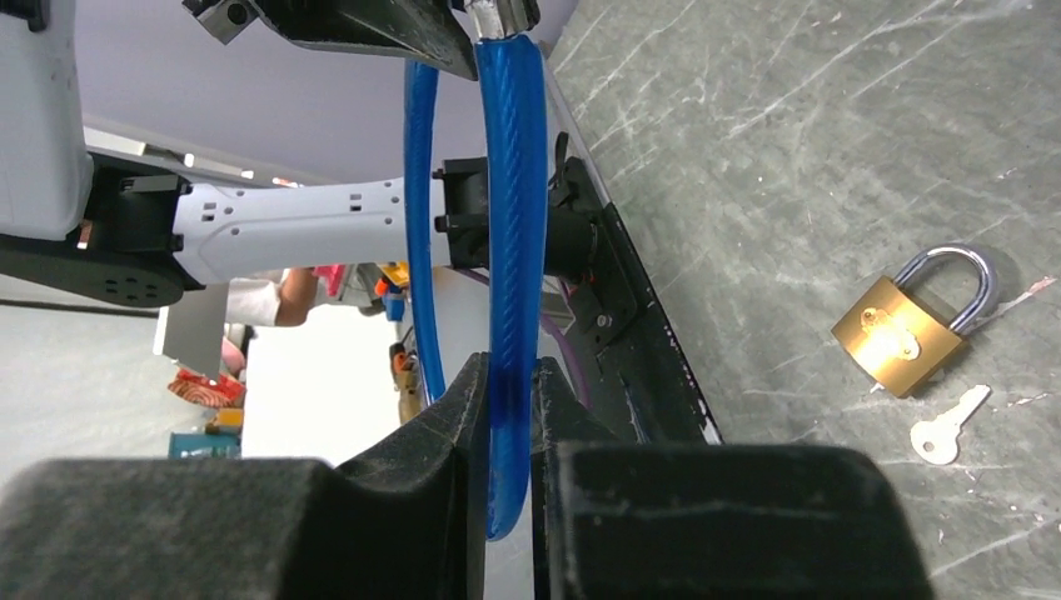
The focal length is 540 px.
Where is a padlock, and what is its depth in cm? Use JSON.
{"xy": [900, 344], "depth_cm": 25.8}
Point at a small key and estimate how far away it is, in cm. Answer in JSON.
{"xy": [934, 434], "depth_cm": 25.4}
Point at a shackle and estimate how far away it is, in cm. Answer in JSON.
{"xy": [949, 250], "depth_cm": 25.1}
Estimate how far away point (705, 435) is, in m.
0.37
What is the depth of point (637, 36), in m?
0.49
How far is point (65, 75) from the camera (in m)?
0.27
